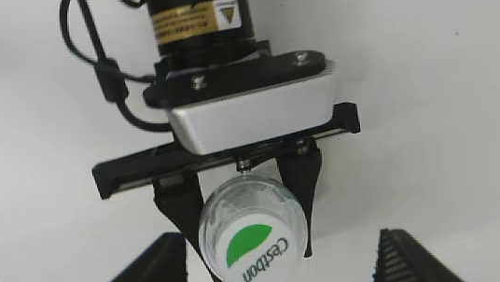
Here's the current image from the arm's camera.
Q: Please say distance from gripper finger tip until the bottle.
A: Approx. 0.051 metres.
